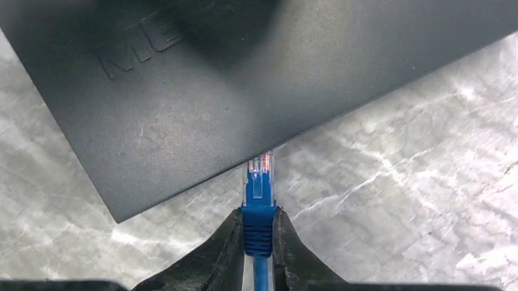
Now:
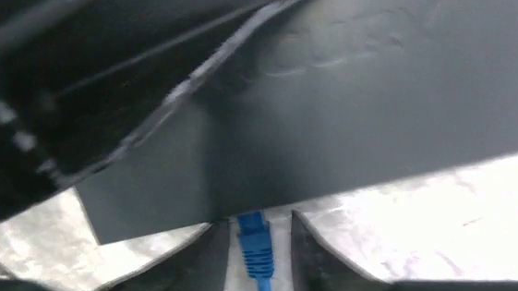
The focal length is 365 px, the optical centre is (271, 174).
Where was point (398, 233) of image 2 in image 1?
[436, 196]
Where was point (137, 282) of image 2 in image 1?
on the gripper
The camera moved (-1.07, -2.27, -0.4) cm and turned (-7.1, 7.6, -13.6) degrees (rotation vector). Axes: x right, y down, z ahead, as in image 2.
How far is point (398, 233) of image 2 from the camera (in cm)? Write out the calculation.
In image 1: (436, 196)
Lens distortion: small
With the camera's turn undone = (436, 196) rotated by (7.1, -7.6, 13.6) degrees = (376, 182)
Parallax in y = 182 − 233 = -51 px
Pixels from centre = 182 − 174 = 8 px
Depth = (focal length × move down − pixels from centre × move ahead) / parallax = (365 × (-2.27) − 8 × (-0.4)) / (-51) = (-828.55 − (-3.2)) / (-51) = -825.35 / (-51) = 16.2 cm
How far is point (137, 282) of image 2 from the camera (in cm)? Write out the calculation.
In image 1: it moves with the camera, so can't triangulate
Depth ≈ 7.7 cm
